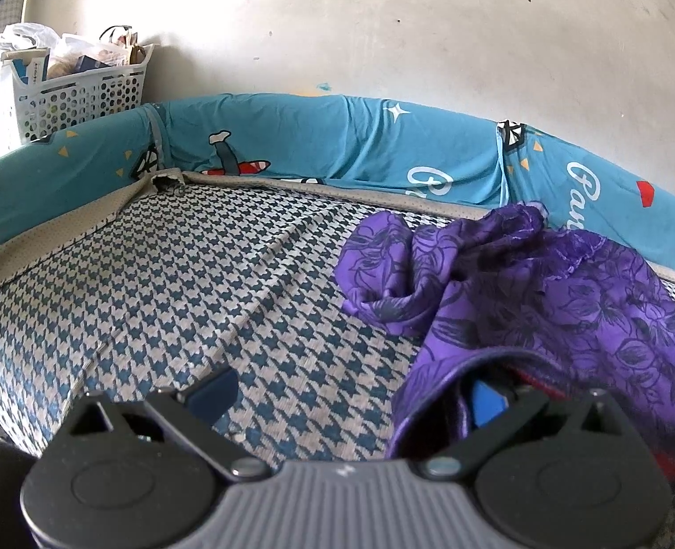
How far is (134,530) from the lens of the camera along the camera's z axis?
1.34 inches

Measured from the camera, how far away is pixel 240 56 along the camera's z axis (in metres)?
0.59

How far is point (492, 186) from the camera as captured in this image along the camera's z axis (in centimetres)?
50.3

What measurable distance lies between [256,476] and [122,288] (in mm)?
333

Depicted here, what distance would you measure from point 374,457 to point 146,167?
0.67 metres

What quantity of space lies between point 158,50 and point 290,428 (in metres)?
0.88

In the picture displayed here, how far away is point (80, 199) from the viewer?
1.431ft

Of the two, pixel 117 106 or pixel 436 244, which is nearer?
pixel 436 244

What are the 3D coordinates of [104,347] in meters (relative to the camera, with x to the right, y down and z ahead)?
(-0.206, 0.061, 0.235)

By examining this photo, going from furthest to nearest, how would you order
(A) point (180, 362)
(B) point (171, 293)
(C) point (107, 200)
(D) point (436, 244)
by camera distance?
1. (C) point (107, 200)
2. (B) point (171, 293)
3. (D) point (436, 244)
4. (A) point (180, 362)

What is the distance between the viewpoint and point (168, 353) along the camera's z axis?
245 millimetres

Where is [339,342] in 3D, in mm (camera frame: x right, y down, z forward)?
(1, 57, 278)

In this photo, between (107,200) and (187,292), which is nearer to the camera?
(187,292)

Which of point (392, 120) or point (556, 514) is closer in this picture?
point (556, 514)

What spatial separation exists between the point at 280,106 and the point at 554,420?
61.6 centimetres

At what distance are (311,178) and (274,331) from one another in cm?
34.8

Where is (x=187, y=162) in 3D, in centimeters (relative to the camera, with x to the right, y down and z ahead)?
(-31.0, -23.4, 61.1)

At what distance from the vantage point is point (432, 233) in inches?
11.77

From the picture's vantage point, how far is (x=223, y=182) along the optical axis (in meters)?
0.56

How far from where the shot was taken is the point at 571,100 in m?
0.48

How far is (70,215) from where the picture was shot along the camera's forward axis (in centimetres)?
41.2

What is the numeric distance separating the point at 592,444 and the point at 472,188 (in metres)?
0.53

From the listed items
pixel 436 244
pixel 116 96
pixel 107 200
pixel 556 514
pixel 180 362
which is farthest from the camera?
pixel 116 96
